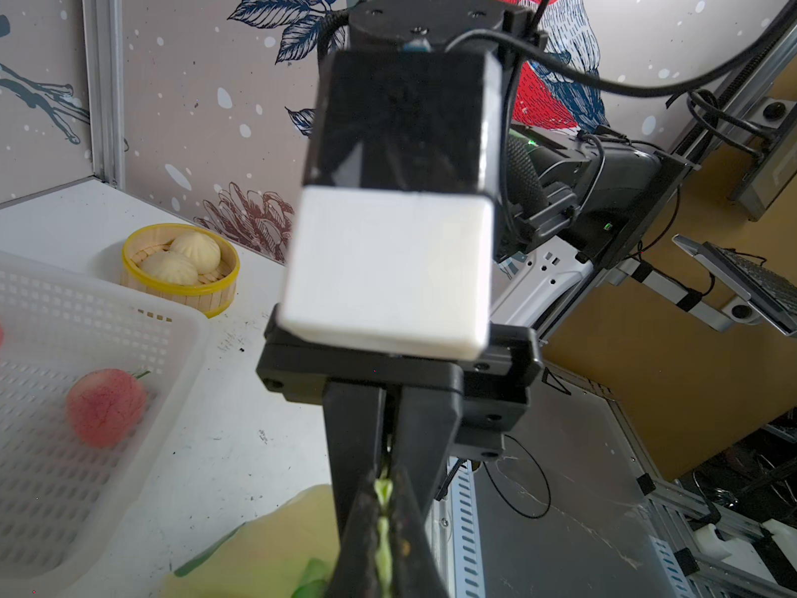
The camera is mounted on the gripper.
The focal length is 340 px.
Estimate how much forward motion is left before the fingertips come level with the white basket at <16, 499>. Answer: 12.7 centimetres
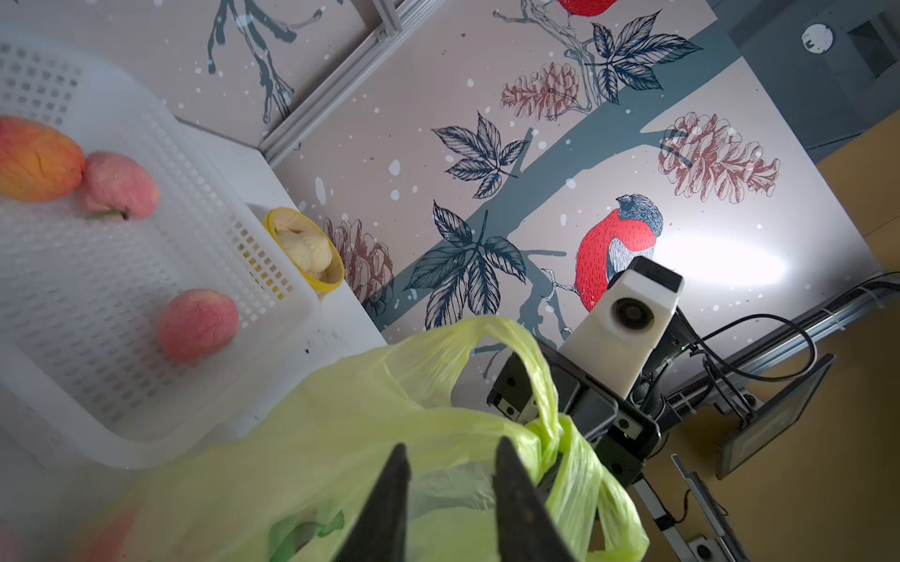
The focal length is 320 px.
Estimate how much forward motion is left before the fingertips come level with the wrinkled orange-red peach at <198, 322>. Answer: 19.2 centimetres
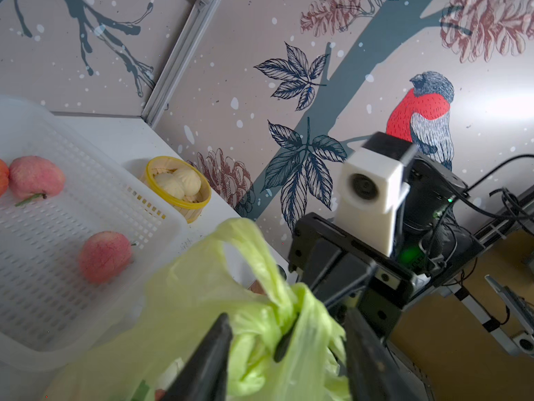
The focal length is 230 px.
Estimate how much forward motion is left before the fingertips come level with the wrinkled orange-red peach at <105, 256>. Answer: 19.8 centimetres
